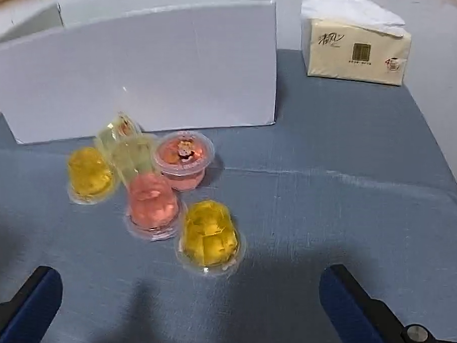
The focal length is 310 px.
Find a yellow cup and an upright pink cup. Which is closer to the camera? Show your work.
Yellow cup: at (210, 235), depth ≈ 17.3 cm
Upright pink cup: at (185, 152), depth ≈ 21.9 cm
Depths: 17.3 < 21.9
Answer: yellow cup
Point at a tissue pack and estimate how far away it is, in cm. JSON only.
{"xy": [354, 46], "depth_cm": 29.9}
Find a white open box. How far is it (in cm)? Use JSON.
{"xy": [139, 73], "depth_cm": 25.0}
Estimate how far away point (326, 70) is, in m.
0.333
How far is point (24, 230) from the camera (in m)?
0.222
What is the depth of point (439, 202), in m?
0.189
